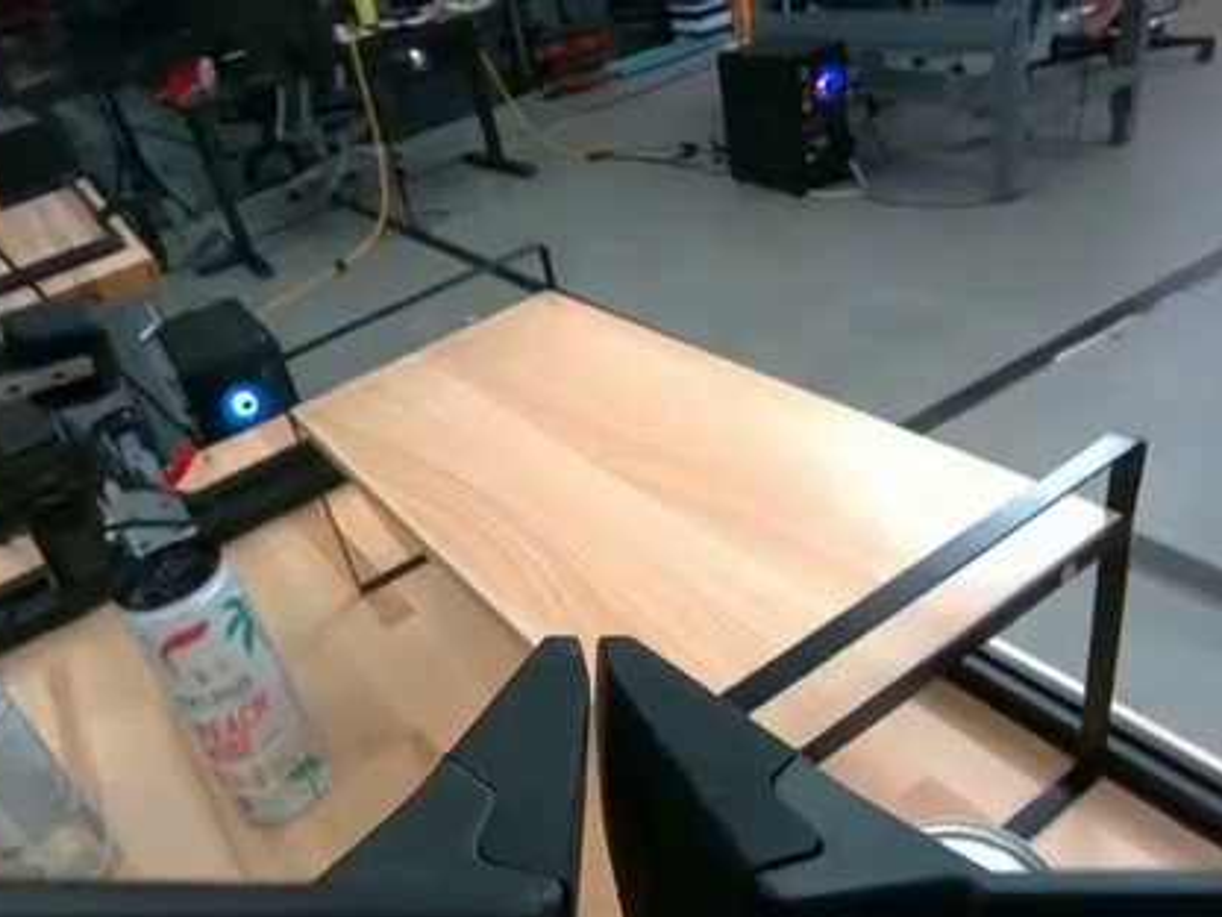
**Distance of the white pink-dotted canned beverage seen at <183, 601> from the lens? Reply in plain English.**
I'd say 406 millimeters.

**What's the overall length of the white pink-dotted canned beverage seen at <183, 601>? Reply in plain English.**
Looks like 141 millimeters.

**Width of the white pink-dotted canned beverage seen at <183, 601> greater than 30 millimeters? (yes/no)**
yes

